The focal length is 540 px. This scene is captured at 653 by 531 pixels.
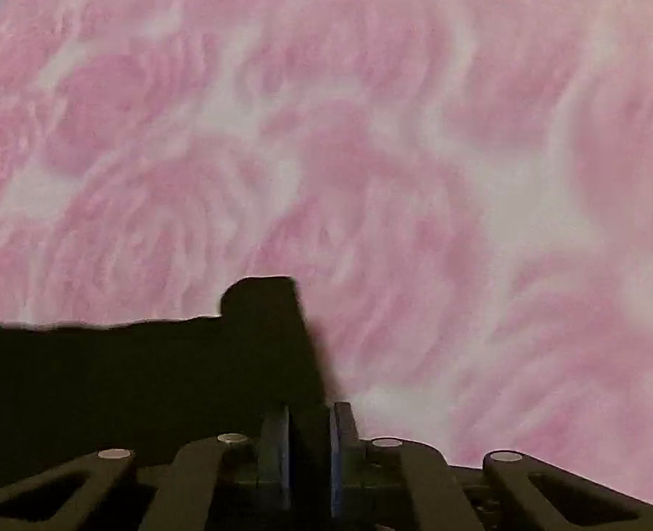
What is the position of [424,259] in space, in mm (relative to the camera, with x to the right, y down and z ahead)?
(34, -2, 189)

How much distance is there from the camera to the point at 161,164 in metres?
0.251

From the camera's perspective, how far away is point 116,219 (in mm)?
241

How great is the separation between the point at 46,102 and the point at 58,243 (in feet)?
0.460

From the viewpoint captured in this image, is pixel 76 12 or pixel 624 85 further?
pixel 76 12

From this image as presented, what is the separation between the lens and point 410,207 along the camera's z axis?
202mm

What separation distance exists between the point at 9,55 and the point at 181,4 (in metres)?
0.189

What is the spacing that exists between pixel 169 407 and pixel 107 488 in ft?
0.287

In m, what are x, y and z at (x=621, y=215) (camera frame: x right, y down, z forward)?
(0.107, -0.019, 0.177)

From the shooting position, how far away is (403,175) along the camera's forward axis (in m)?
0.210

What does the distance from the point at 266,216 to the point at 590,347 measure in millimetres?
131

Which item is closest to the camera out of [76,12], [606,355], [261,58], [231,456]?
[231,456]

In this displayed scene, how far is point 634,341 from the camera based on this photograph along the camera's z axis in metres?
0.154

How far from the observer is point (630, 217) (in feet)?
0.577

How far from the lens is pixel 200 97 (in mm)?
271

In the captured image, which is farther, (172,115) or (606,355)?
(172,115)

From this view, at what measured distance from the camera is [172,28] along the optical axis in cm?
32.2

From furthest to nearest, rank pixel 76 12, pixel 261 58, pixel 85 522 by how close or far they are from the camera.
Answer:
pixel 76 12 → pixel 261 58 → pixel 85 522

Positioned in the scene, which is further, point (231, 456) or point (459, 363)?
point (459, 363)

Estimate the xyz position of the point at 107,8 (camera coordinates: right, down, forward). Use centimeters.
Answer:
(-17.3, -20.8, 37.6)

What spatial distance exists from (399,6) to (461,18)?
0.036 m

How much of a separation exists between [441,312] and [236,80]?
168mm

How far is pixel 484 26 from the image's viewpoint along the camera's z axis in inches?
9.72
